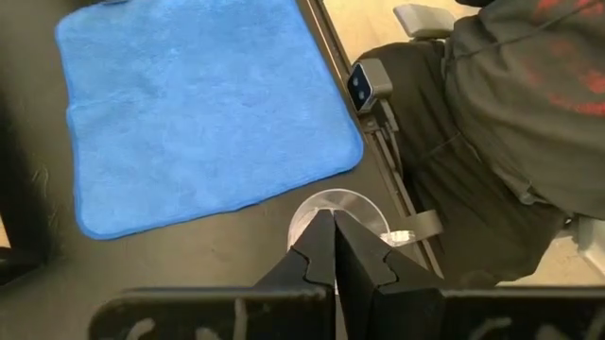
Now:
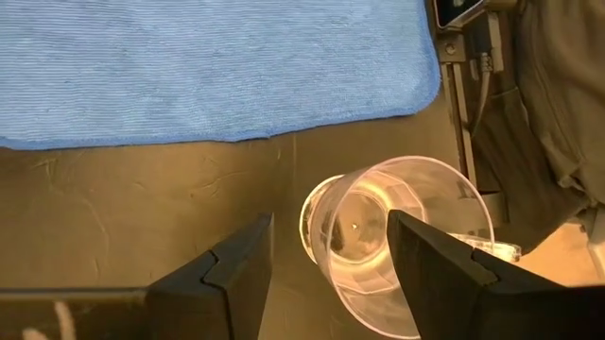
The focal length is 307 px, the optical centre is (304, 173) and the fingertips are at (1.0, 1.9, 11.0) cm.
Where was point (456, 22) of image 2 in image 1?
[364, 107]
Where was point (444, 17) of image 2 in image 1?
[358, 106]
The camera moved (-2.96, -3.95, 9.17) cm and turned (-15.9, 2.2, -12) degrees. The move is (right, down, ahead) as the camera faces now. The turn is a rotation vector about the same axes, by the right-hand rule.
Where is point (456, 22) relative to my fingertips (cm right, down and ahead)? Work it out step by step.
In image 1: (364, 107)
Lens distortion: small
With the camera's turn undone = (364, 107) rotated by (15.9, -2.2, 12) degrees = (380, 26)
Shift in x = 380 − 456 = -76 px
Pixels from centre = 380 − 304 = 76 px
Depth = (focal length × move right − pixels from centre × move ahead) ÷ shift = (307 × (-2.96) − 76 × 9.17) ÷ (-76) = (-908.72 − 696.92) ÷ (-76) = -1605.64 ÷ (-76) = 21.1 cm
Right of the camera ≈ 10.6 cm
Down from the camera ≈ -10.6 cm
From the fingertips = (right, down, depth) − fingertips = (10.6, -10.6, 21.1) − (1.0, 1.9, 11.0) = (9.6, -12.5, 10.1) cm
Between the fingers? no
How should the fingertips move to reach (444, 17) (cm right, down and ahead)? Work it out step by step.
In image 1: (358, 106)
Lens distortion: small
With the camera's turn undone = (358, 106) rotated by (15.9, -2.2, 12) degrees = (374, 23)
Shift in x = 374 − 444 = -70 px
Pixels from centre = 374 − 304 = 70 px
Depth = (focal length × move right − pixels from centre × move ahead) ÷ shift = (307 × (-2.96) − 70 × 9.17) ÷ (-70) = (-908.72 − 641.9) ÷ (-70) = -1550.62 ÷ (-70) = 22.2 cm
Right of the camera = (x − centre x) × depth ÷ focal length = (444 − 304) × 22.2 ÷ 307 = 10.1 cm
Down from the camera = (y − centre y) × depth ÷ focal length = (17 − 173) × 22.2 ÷ 307 = -11.3 cm
From the fingertips = (right, down, depth) − fingertips = (10.1, -11.3, 22.2) − (1.0, 1.9, 11.0) = (9.1, -13.2, 11.2) cm
Between the fingers? no
